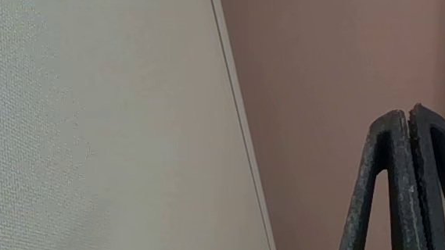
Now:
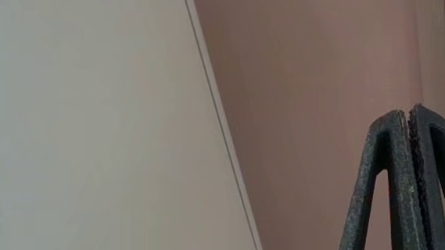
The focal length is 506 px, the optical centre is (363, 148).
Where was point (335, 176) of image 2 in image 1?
[340, 53]
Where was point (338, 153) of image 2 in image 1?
[345, 24]
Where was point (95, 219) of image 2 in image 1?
out of view
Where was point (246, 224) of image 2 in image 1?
[230, 92]
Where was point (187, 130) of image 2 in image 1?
out of view
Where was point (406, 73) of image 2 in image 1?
out of view
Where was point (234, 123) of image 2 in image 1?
out of view
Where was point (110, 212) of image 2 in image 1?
out of view
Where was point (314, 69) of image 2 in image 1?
out of view
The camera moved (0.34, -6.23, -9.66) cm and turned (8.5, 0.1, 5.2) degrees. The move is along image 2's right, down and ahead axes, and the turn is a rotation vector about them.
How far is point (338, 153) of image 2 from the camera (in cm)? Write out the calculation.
Same point in image 1: (345, 24)
Lens distortion: small
Without the rotation = (345, 24) rotated by (-8.5, -0.1, -5.2) degrees = (337, 103)
Disparity in y = 103 - 153 = -50 px
Pixels from centre = 103 - 148 = -45 px
Depth = (focal length · move down - pixels from centre · move ahead) / disparity = (506 · (-6.23) - (-45) · (-9.66)) / (-50) = (-3152.38 - 434.7) / (-50) = -3587.08 / (-50) = 71.7 cm
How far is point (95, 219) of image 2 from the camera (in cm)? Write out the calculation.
Same point in image 1: out of view, so can't triangulate
Depth ≈ 30.8 cm
